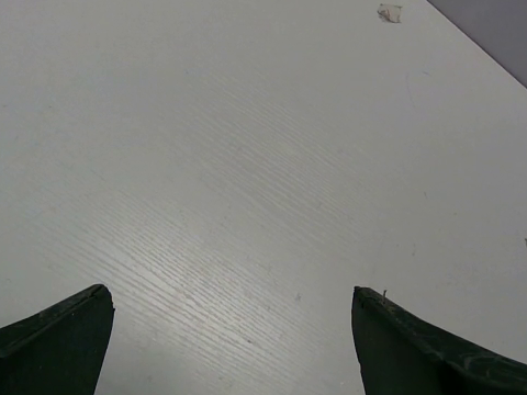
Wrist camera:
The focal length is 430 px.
In the photo, the small white scrap at <389, 12> is found to the right of the gripper.
